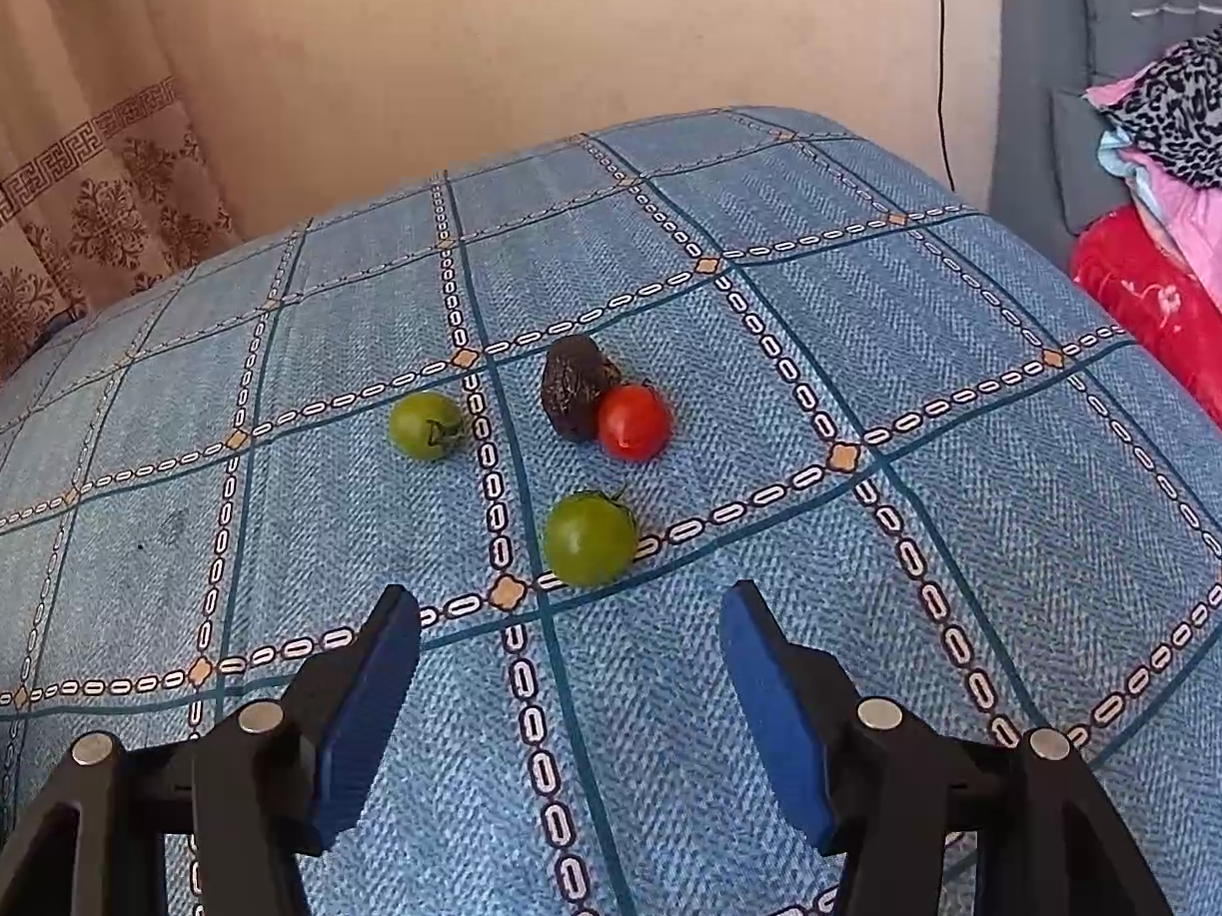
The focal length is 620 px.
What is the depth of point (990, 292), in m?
0.25
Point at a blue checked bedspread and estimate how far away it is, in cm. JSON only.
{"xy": [961, 486], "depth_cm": 18.1}
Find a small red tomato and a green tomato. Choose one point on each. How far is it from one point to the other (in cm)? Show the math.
Small red tomato: at (633, 420), depth ≈ 21.8 cm
Green tomato: at (589, 536), depth ≈ 18.5 cm
Difference in the image plane ≈ 4.0 cm
Depth difference = 21.8 - 18.5 = 3.3 cm
Distance = √(difference in the image plane² + depth difference²) = √(4.0² + 3.3²) = 5.2 cm
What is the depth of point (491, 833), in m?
0.14
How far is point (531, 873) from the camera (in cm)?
13.5
